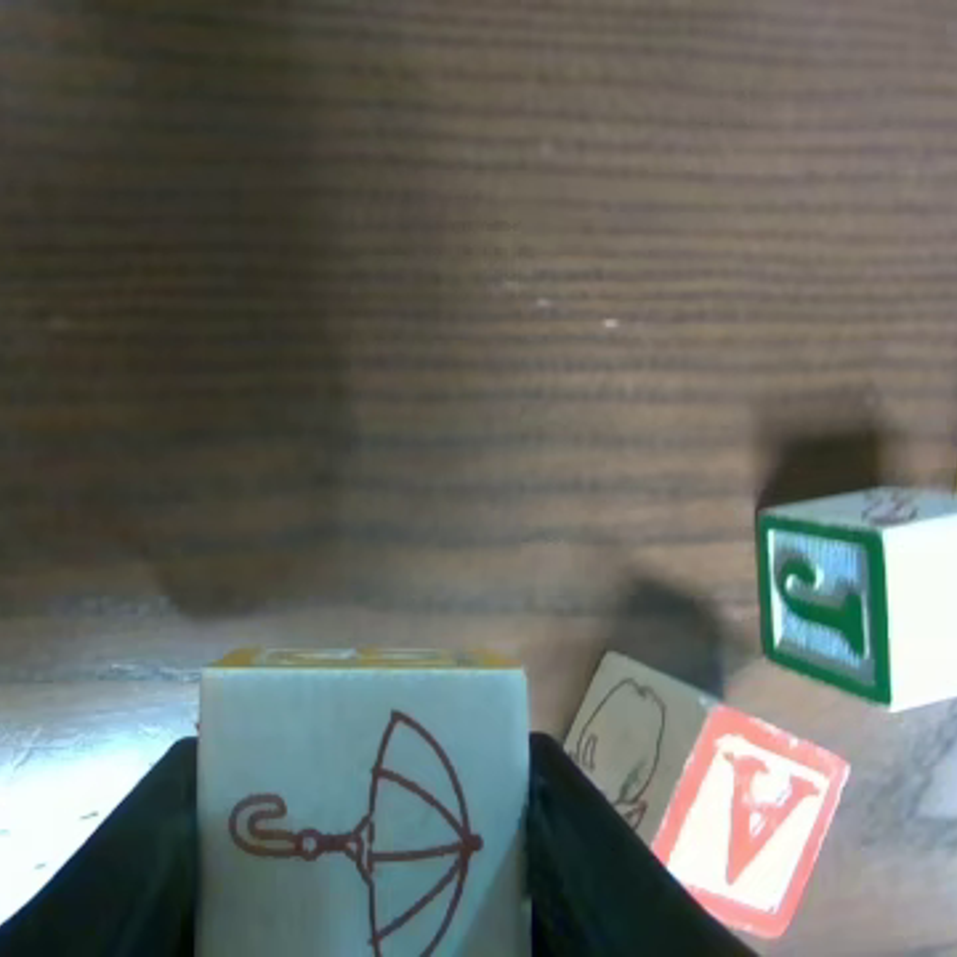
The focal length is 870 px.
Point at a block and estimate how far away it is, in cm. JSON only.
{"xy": [360, 740], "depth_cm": 7.7}
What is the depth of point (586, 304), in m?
0.149
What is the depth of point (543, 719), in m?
0.152
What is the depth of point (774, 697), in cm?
16.6
